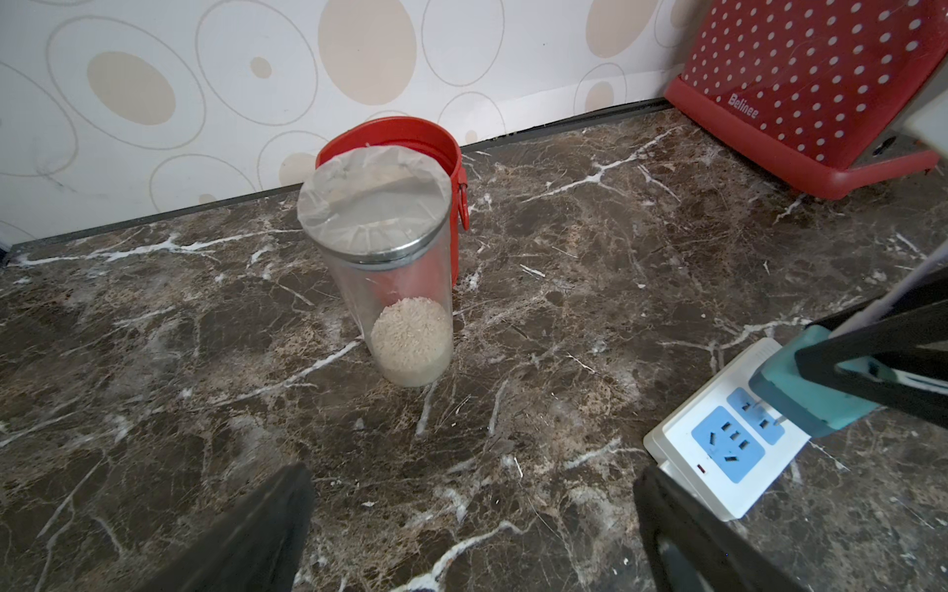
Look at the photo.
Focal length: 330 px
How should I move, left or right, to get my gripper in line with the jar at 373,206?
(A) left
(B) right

(A) left

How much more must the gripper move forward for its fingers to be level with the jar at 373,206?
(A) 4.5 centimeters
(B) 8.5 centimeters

(B) 8.5 centimeters

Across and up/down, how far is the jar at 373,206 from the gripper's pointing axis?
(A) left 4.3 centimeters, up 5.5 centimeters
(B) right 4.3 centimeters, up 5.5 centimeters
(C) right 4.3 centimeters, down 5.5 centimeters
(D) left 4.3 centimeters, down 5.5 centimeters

(A) left 4.3 centimeters, up 5.5 centimeters

